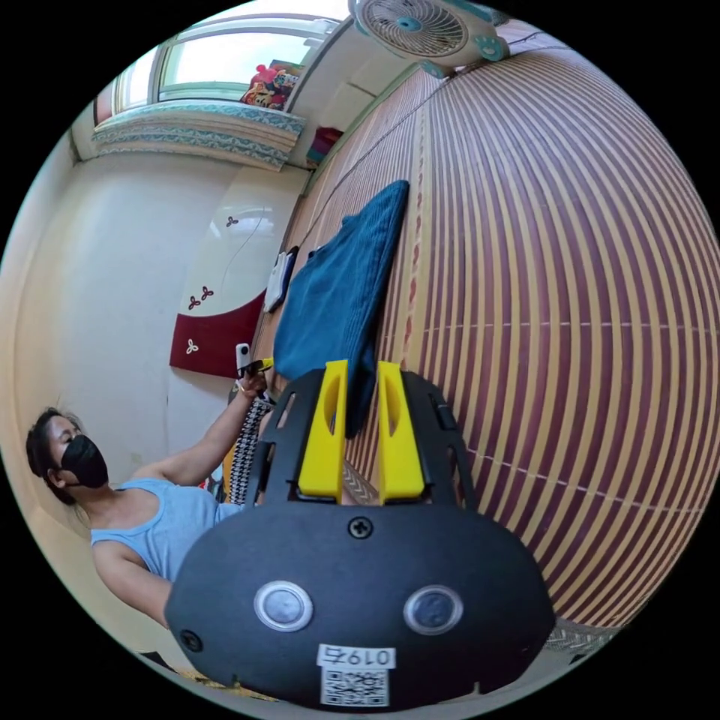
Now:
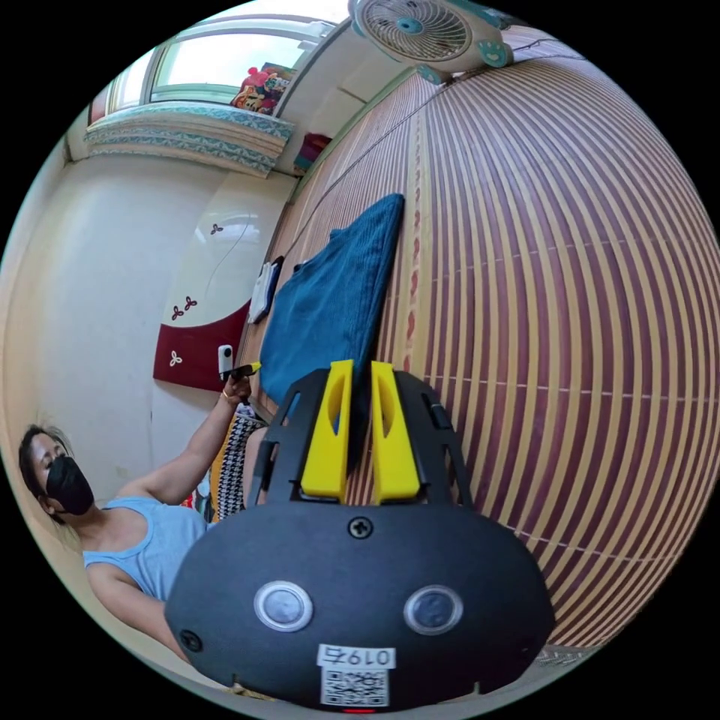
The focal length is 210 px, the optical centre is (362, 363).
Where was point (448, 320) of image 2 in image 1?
[443, 281]
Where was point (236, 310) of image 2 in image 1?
[252, 300]
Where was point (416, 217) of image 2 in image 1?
[419, 199]
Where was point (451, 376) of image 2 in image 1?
[447, 328]
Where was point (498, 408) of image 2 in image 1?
[487, 349]
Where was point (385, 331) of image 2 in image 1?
[390, 299]
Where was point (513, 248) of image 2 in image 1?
[498, 216]
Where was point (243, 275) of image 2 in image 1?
[258, 266]
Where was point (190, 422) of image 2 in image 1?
[206, 409]
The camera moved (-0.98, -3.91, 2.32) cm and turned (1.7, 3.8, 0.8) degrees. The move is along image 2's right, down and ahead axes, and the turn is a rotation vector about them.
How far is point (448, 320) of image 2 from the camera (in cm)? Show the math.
Match in image 1: (443, 281)
Lens distortion: too large to triangulate
Depth ≈ 18.2 cm
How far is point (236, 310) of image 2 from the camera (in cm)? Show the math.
Match in image 1: (252, 300)
Lens distortion: too large to triangulate
Depth ≈ 155.2 cm
